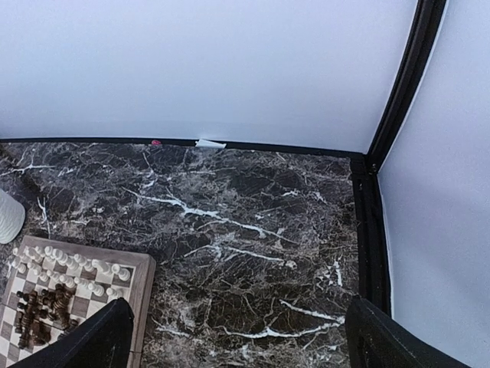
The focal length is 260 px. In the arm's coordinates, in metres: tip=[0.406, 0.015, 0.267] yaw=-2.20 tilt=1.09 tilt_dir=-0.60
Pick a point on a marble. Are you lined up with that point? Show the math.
Marble: pixel (247, 231)
Going straight down, the gripper lands at: (248, 344)
Offset right in the image ≈ 0.001 m
Offset up in the image ≈ 0.168 m
Image right, in the arm's axes = (cos(yaw), sin(yaw)) = (cos(-2.20), sin(-2.20)) = (-0.589, -0.808)
Image up, in the arm's axes = (-sin(yaw), cos(yaw)) = (0.808, -0.589)
Move = offset right · image right + offset up · image up = 0.001 · (-0.589, -0.808) + 0.168 · (0.808, -0.589) = (0.135, -0.100) m
Target = tip + move = (0.406, 0.015) + (0.135, -0.100) = (0.541, -0.085) m
Length of the move = √(0.135² + (-0.100)²) = 0.168 m
Lined up (within 0.02 m)? 0.168 ≥ 0.02, so no
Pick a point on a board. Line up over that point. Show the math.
Board: pixel (86, 304)
Going straight down, the gripper lands at: (248, 344)
Offset right in the image ≈ -0.234 m
Offset up in the image ≈ 0.033 m
Image right, in the arm's axes = (cos(yaw), sin(yaw)) = (cos(-2.20), sin(-2.20)) = (-0.589, -0.808)
Image up, in the arm's axes = (-sin(yaw), cos(yaw)) = (0.808, -0.589)
Move = offset right · image right + offset up · image up = -0.234 · (-0.589, -0.808) + 0.033 · (0.808, -0.589) = (0.164, 0.170) m
Target = tip + move = (0.406, 0.015) + (0.164, 0.170) = (0.570, 0.185) m
Length of the move = √(0.164² + 0.170²) = 0.236 m
Lined up before the move (within 0.02 m)? 0.236 ≥ 0.02, so no
